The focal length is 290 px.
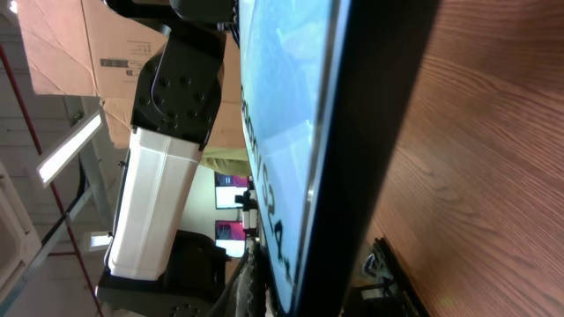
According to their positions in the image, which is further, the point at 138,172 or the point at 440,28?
the point at 440,28

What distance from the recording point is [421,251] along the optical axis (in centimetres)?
47.2

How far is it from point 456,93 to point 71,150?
135.57 inches

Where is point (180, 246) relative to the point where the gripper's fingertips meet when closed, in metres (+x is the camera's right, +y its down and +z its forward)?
(-0.120, 0.073, 0.252)

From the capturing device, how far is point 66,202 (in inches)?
142.16

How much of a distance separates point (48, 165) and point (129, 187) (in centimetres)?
313.4

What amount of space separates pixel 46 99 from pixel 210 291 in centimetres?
412.6

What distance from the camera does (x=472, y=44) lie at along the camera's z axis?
1.227ft

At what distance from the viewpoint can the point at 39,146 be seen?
3.35 m

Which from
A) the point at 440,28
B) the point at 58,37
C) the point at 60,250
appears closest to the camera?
the point at 440,28

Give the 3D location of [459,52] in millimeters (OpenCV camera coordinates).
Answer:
(253, -147, 397)

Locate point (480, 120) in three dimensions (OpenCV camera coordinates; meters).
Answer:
(0.257, -0.047, 0.361)

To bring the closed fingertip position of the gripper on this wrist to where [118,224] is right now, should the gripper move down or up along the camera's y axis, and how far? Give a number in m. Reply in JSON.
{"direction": "down", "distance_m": 0.029}

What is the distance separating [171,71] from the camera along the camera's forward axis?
0.20 metres

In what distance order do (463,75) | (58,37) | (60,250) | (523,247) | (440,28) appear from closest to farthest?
(523,247), (463,75), (440,28), (58,37), (60,250)

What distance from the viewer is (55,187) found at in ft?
11.12

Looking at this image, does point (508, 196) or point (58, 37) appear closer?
point (508, 196)

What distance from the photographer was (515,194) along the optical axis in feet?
1.03

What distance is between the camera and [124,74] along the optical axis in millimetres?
769

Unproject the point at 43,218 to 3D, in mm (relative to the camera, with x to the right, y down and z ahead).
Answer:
(-2839, 741, 3408)

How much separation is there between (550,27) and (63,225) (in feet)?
13.97

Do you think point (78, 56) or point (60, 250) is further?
point (60, 250)

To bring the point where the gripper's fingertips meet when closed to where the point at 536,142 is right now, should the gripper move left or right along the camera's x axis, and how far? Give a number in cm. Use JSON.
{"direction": "right", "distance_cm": 26.8}

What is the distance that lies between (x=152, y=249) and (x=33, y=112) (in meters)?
4.17

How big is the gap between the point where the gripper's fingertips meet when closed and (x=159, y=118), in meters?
0.17

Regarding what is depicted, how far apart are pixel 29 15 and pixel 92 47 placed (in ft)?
0.47

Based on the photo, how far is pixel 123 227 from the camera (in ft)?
0.88
